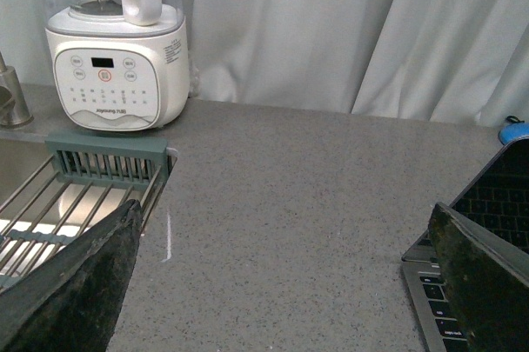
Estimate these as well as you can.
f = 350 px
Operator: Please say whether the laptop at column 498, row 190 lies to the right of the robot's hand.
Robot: Yes
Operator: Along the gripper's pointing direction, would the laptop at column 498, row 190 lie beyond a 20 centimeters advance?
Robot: No
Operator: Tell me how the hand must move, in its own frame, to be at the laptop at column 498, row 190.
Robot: Right: 18.5 centimeters, down: 9.7 centimeters and forward: 13.8 centimeters
